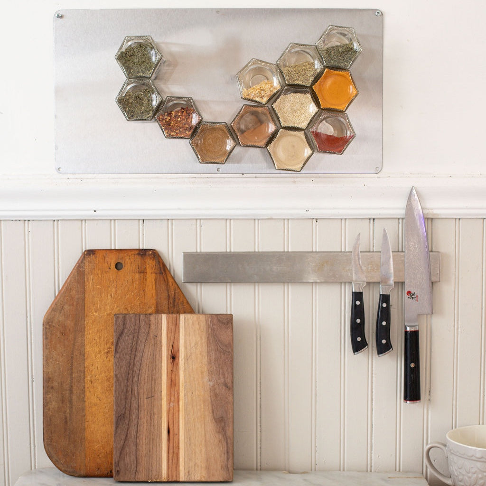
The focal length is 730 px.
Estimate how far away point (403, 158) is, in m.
1.136
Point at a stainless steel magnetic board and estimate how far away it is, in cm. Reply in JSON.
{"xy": [200, 79], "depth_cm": 111.8}
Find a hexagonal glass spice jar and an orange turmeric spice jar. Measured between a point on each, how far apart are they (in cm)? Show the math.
Hexagonal glass spice jar: pixel (139, 57), depth: about 110.4 cm
Orange turmeric spice jar: pixel (335, 89), depth: about 110.7 cm
Difference across the image: about 30.0 cm
Depth difference = 110.7 - 110.4 = 0.3 cm
Total distance = sqrt(difference across the image^2 + depth difference^2) = sqrt(30.0^2 + 0.3^2) = 30.0 cm
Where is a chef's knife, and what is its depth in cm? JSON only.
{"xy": [415, 294], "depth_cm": 111.7}
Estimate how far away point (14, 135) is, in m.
1.138
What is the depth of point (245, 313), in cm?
114.5
